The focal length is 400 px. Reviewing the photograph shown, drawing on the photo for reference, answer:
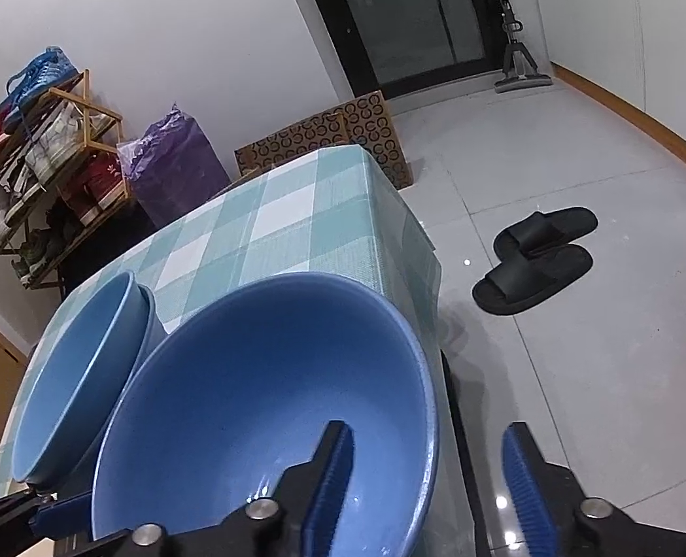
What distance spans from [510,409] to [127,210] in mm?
1459

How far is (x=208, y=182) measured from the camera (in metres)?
1.267

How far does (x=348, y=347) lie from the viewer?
0.197 m

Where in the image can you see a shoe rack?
[34,162]

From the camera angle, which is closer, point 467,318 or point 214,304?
point 214,304

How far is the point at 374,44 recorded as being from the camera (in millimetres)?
1844

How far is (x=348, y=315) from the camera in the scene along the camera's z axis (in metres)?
0.191

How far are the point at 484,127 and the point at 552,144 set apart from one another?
0.356 metres

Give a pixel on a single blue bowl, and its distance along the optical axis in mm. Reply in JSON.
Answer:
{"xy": [250, 405], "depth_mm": 227}

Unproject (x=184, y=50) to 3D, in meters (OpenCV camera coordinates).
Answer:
(-0.579, -0.783, 1.138)

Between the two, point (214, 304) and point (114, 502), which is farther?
point (214, 304)

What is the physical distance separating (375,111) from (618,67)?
3.219ft

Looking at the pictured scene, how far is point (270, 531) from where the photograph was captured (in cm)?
6.9

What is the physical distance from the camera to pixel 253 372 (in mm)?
229

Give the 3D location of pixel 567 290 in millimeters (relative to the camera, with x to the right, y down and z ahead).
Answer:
(513, 18, 823)

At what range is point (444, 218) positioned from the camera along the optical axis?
1201mm

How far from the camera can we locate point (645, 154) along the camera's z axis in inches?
42.08

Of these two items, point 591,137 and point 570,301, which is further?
point 591,137

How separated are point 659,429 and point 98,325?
85.0 cm
